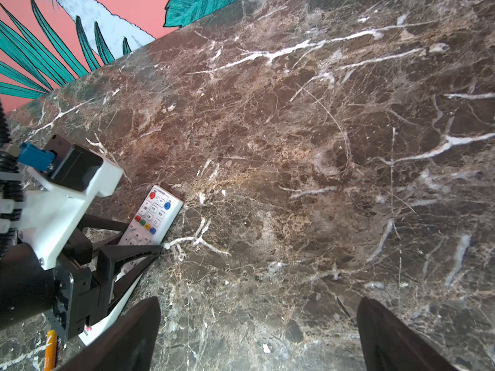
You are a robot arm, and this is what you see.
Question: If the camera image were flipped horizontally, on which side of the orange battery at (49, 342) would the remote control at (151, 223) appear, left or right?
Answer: Left

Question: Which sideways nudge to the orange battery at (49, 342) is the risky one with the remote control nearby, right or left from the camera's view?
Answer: Right

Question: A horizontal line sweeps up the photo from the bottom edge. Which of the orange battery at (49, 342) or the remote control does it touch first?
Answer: The orange battery

